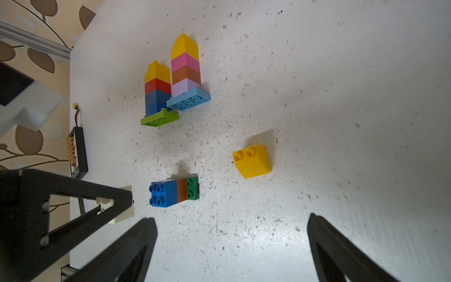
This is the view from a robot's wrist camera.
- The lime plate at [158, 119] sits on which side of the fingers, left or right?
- Left
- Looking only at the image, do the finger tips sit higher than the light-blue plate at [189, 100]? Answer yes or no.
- No
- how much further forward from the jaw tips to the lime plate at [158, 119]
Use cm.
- 19.0 centimetres
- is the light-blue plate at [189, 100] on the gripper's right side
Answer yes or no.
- No
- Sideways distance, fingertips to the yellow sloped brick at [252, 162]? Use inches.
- Right by 1.0 inches
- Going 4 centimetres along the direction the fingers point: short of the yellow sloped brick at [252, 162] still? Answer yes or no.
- Yes
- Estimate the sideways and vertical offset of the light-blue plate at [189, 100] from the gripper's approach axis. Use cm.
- Left by 6.1 centimetres / up by 2.9 centimetres
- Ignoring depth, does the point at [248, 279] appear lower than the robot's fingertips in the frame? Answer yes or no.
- Yes
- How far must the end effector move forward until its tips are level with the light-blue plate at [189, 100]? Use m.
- 0.174 metres
